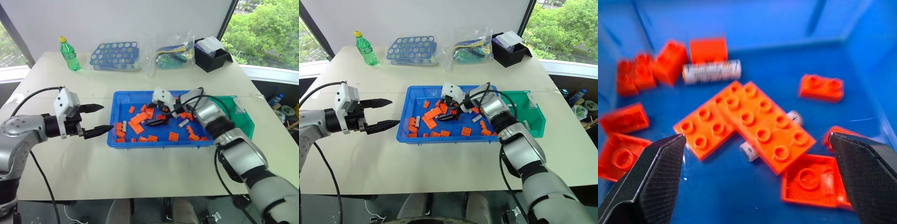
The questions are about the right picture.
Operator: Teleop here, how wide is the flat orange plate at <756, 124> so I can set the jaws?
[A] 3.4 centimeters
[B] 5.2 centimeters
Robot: A
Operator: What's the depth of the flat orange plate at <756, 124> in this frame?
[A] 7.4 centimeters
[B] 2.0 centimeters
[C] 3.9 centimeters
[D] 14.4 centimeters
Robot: D
